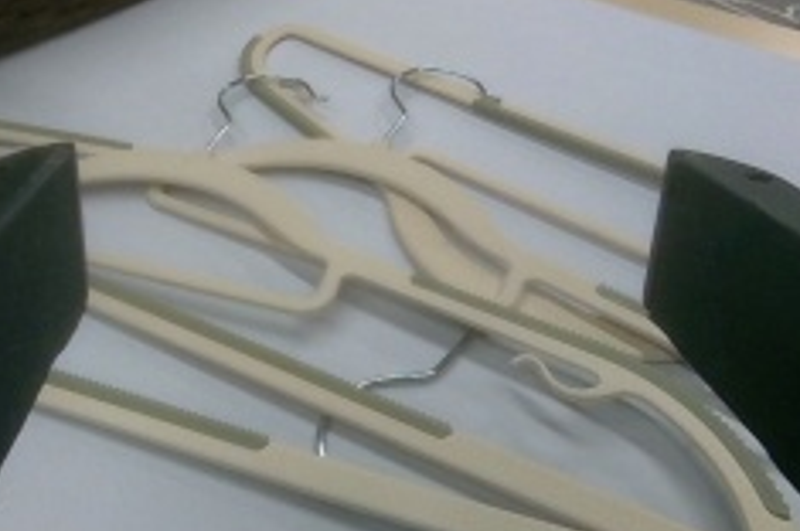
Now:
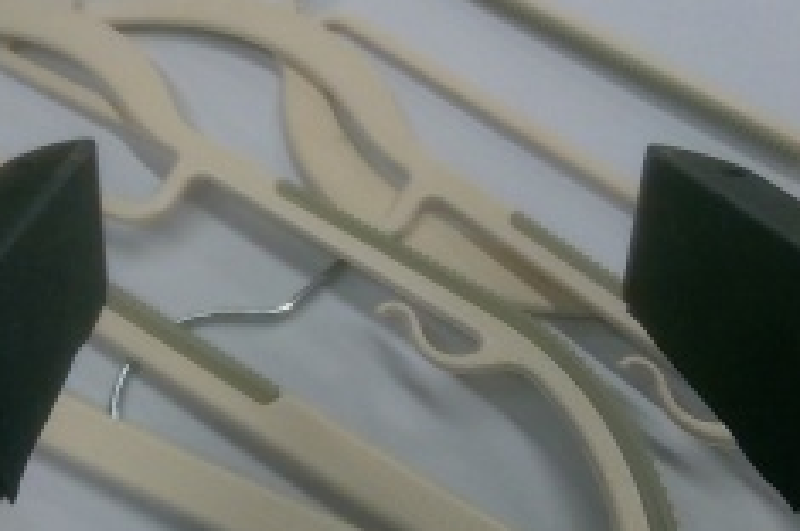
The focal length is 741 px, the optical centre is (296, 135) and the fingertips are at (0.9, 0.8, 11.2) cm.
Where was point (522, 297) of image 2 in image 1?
[621, 348]
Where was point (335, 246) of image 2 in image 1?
[467, 318]
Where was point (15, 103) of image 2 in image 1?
[176, 234]
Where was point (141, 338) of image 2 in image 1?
[332, 399]
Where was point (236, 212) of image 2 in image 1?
[376, 304]
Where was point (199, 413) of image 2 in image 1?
[390, 450]
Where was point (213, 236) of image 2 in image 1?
[363, 323]
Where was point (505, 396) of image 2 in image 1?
[622, 423]
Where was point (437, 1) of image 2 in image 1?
[493, 136]
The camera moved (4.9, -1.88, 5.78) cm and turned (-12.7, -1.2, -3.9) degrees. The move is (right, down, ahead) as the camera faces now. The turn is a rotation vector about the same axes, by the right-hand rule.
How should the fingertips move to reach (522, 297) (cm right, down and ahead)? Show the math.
Match in image 1: (621, 348)
Lens distortion: small
Without the rotation = (621, 348) rotated by (12.7, 1.2, 3.9) degrees = (617, 201)
Parallax in y = 201 - 297 = -96 px
Pixels from centre = 201 - 135 = 66 px
Depth = (focal length * move down - pixels from centre * move ahead) / parallax = (741 * (-1.88) - 66 * 5.78) / (-96) = (-1393.08 - 381.48) / (-96) = -1774.56 / (-96) = 18.5 cm
Right of the camera = (x - centre x) * depth / focal length = (522 - 296) * 18.5 / 741 = 5.6 cm
Down from the camera = (y - centre y) * depth / focal length = (297 - 135) * 18.5 / 741 = 4.0 cm
From the fingertips = (right, down, depth) - fingertips = (5.6, 4.0, 18.5) - (0.9, 0.8, 11.2) = (4.7, 3.2, 7.3) cm
Between the fingers? no
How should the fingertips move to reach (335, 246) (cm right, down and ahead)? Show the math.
Match in image 1: (467, 318)
Lens distortion: small
Without the rotation = (467, 318) rotated by (12.7, 1.2, 3.9) degrees = (471, 162)
Parallax in x = 471 - 335 = 136 px
Pixels from centre = 471 - 296 = 175 px
Depth = (focal length * move right - pixels from centre * move ahead) / parallax = (741 * 4.9 - 175 * 5.78) / 136 = (3630.9 - 1011.5) / 136 = 2619.4 / 136 = 19.3 cm
Right of the camera = (x - centre x) * depth / focal length = (335 - 296) * 19.3 / 741 = 1.0 cm
Down from the camera = (y - centre y) * depth / focal length = (246 - 135) * 19.3 / 741 = 2.9 cm
From the fingertips = (right, down, depth) - fingertips = (1.0, 2.9, 19.3) - (0.9, 0.8, 11.2) = (0.1, 2.1, 8.1) cm
Between the fingers? no
